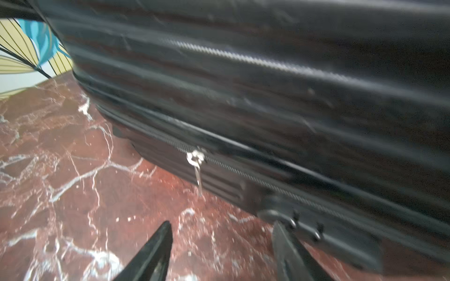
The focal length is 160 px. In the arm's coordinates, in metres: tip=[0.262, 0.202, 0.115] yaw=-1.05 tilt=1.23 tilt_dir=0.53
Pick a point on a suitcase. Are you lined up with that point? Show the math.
Suitcase: pixel (300, 92)
Spot straight below the gripper: (225, 260)
Offset right in the picture ≈ 0.033 m
Offset up in the picture ≈ 0.028 m
Picture right, in the arm's axes = (cos(yaw), sin(yaw)) = (cos(-1.05), sin(-1.05)) = (0.498, -0.867)
Picture up, in the arm's axes = (-sin(yaw), cos(yaw)) = (0.867, 0.498)
Move = offset right × picture right + offset up × picture up = 0.033 × (0.498, -0.867) + 0.028 × (0.867, 0.498) = (0.041, -0.015) m
Goal = tip + move = (0.262, 0.202) + (0.041, -0.015) = (0.303, 0.187) m
Length of the move = √(0.041² + (-0.015)²) = 0.044 m
Lined up (within 0.02 m)? 0.044 ≥ 0.02, so no
